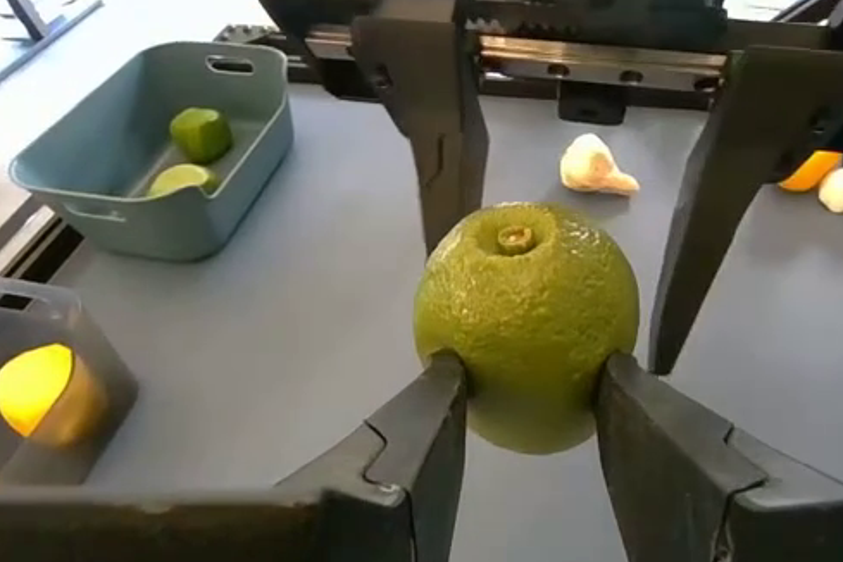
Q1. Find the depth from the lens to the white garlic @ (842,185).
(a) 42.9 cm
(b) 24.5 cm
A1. a

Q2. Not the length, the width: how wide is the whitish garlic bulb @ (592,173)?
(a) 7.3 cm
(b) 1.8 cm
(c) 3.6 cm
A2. c

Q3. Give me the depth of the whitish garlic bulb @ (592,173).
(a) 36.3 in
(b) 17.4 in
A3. b

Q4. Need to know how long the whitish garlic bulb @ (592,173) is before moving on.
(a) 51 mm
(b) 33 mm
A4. a

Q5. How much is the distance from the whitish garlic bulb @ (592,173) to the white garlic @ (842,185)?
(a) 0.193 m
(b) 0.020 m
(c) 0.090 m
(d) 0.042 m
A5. a

